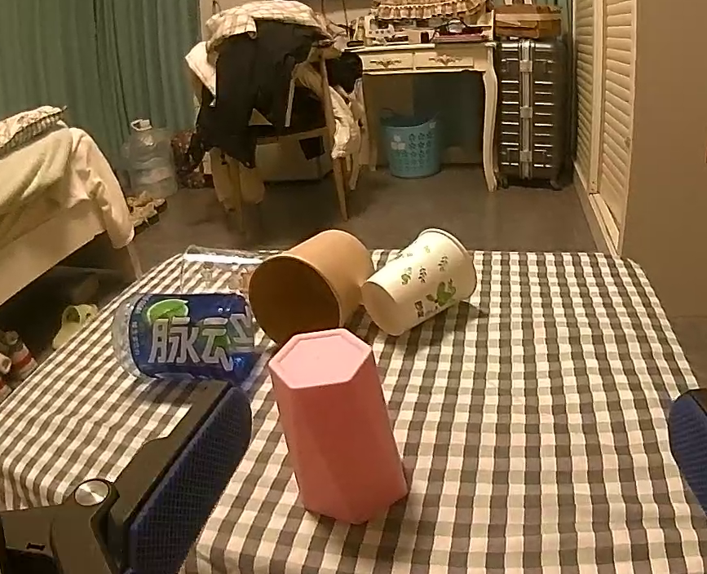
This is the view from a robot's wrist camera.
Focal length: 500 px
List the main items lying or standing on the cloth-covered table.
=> Pink cup, brown cup, white printed cup, clear cup, blue-labelled bottle
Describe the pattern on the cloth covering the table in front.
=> It has a checked pattern in white and dark grey.
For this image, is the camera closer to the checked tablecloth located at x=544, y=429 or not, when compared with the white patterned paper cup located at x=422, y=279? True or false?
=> true
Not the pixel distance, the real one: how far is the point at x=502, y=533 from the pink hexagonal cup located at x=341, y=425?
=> around 10.6 cm
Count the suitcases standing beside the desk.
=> One suitcase
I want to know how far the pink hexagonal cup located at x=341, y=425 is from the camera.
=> around 24.1 cm
